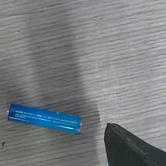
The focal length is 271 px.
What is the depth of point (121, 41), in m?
0.15
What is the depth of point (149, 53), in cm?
15.7
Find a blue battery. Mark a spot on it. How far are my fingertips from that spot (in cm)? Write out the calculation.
Where the fingertips would meet: at (39, 128), depth ≈ 14.9 cm
Blue battery: at (44, 118), depth ≈ 15.2 cm
Forward = object depth − fingertip depth = 15.2 − 14.9 = 0.3 cm
Right of the fingertips ≈ 0.3 cm
Down from the fingertips ≈ -0.5 cm
Total distance = √(forward² + right² + down²) = √(0.3² + 0.3² + (-0.5)²) = 0.7 cm
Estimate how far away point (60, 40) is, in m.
0.15
